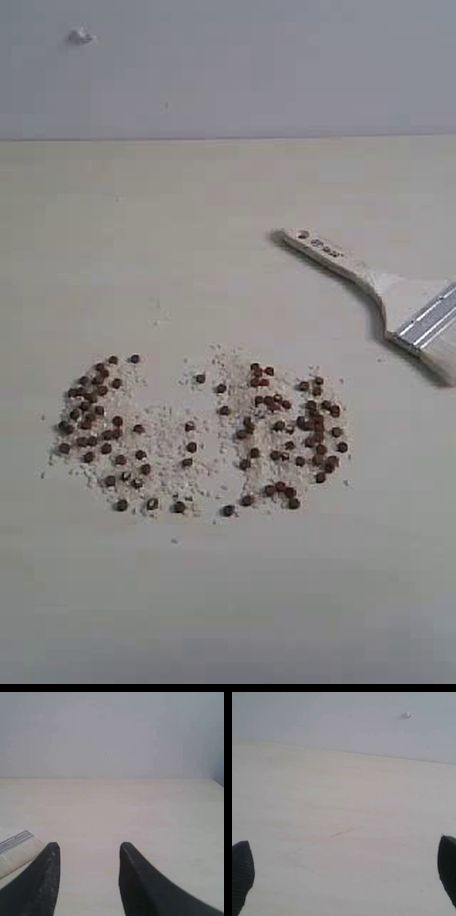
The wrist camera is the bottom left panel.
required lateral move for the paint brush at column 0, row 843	Left.
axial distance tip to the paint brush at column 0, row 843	26.4 centimetres.
